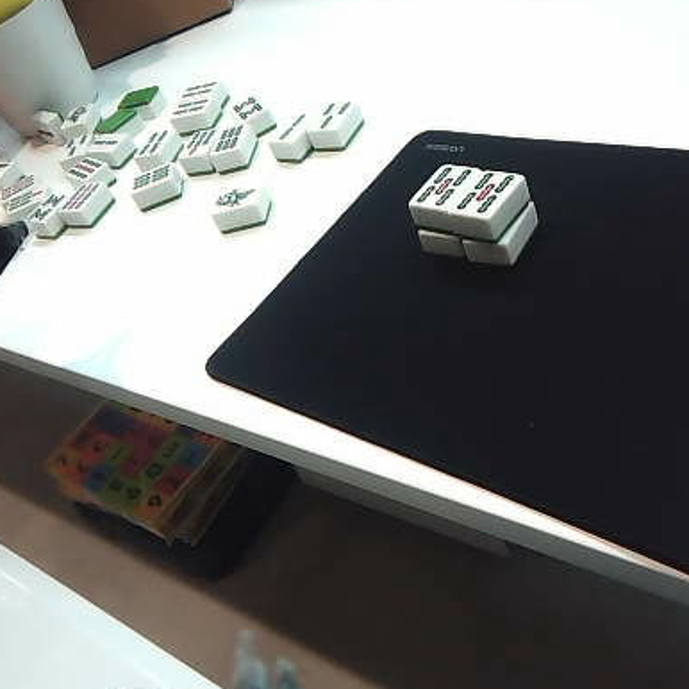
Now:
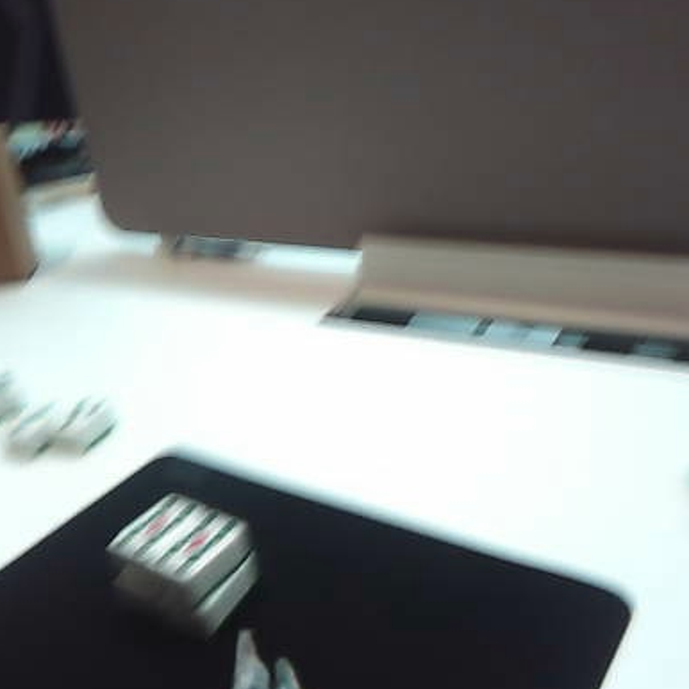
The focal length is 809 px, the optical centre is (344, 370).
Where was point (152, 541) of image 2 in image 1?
[446, 195]
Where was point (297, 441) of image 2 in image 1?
[545, 97]
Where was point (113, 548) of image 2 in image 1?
[414, 204]
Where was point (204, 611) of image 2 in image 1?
[505, 242]
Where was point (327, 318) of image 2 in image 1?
out of view
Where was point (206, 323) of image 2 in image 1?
[419, 8]
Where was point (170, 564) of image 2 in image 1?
[469, 208]
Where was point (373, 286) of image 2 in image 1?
out of view
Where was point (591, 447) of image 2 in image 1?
out of view
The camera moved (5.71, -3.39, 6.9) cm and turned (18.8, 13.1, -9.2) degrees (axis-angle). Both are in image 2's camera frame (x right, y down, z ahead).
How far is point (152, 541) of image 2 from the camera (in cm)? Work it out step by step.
Same point in image 1: (446, 195)
Lens distortion: small
With the camera's turn undone = (446, 195) rotated by (-18.8, -13.1, 9.2) degrees = (264, 467)
Shift in x = 264 − 152 = 112 px
Pixels from centre = 264 − 344 = -80 px
Depth = (focal length × move right − pixels from centre × move ahead) ÷ shift = (809 × 5.71 − (-80) × 6.9) ÷ 112 = (4619.39 − (-552)) ÷ 112 = 5171.39 ÷ 112 = 46.2 cm
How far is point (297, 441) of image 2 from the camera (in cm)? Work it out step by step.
Same point in image 1: (545, 97)
Lens distortion: small
With the camera's turn undone = (545, 97) rotated by (-18.8, -13.1, 9.2) degrees = (367, 394)
Shift in x = 367 − 297 = 70 px
Pixels from centre = 367 − 344 = 23 px
Depth = (focal length × move right − pixels from centre × move ahead) ÷ shift = (809 × 5.71 − 23 × 6.9) ÷ 70 = (4619.39 − 158.7) ÷ 70 = 4460.69 ÷ 70 = 63.7 cm
